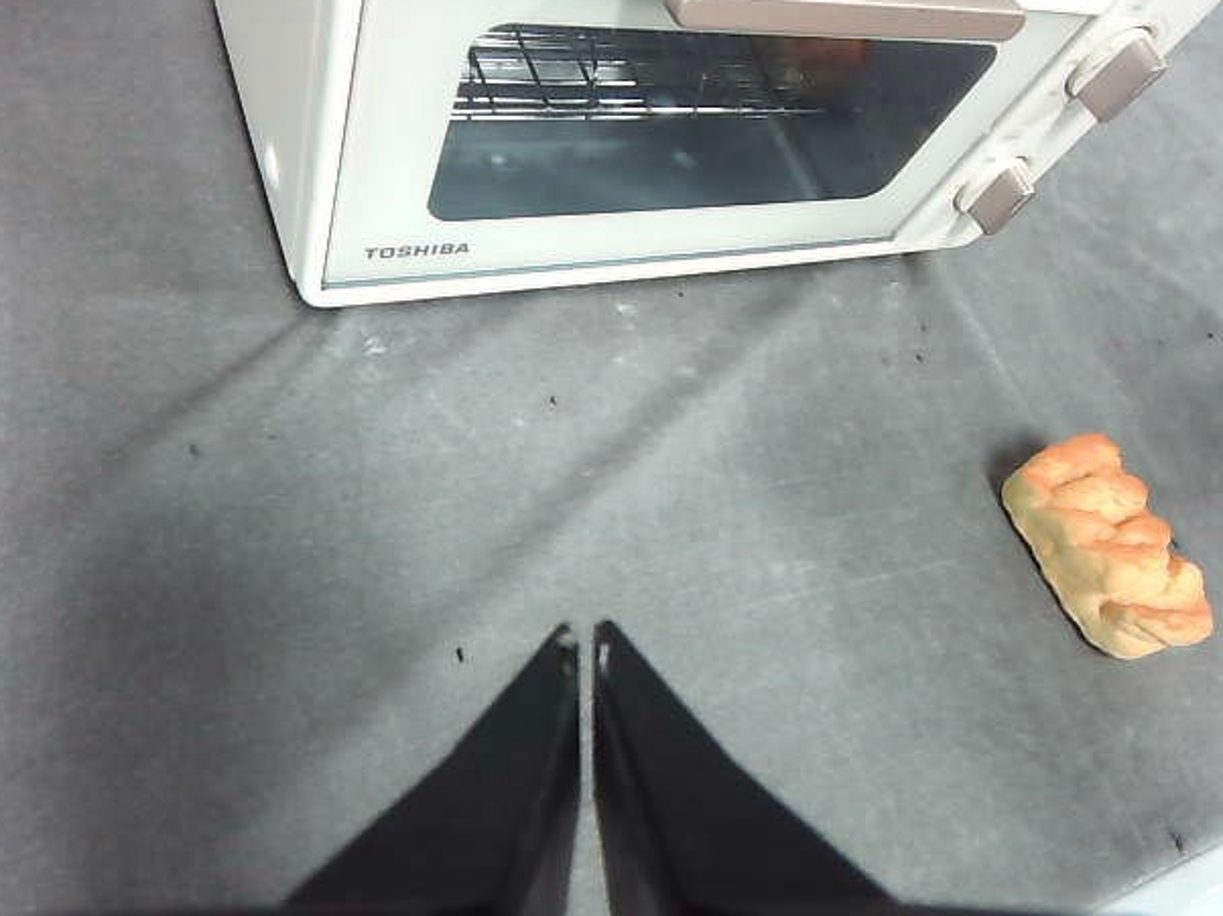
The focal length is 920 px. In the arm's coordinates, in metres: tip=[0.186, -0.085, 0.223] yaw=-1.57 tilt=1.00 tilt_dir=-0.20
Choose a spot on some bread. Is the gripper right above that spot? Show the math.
Bread: at (1134, 596)
Where the gripper would land: (401, 870)
Gap right in the picture ≈ 0.308 m
Gap up in the picture ≈ 0.120 m
Picture right, in the arm's axes = (cos(yaw), sin(yaw)) = (cos(-1.57), sin(-1.57)) = (0.001, -1.000)
Picture up, in the arm's axes = (-sin(yaw), cos(yaw)) = (1.000, 0.001)
Move = gap right × picture right + gap up × picture up = 0.308 × (0.001, -1.000) + 0.120 × (1.000, 0.001) = (0.120, -0.308) m
Goal = tip + move = (0.186, -0.085) + (0.120, -0.308) = (0.306, -0.393) m
Distance to move = √(0.120² + (-0.308)²) = 0.331 m
Lined up (within 0.02 m)? 0.331 ≥ 0.02, so no
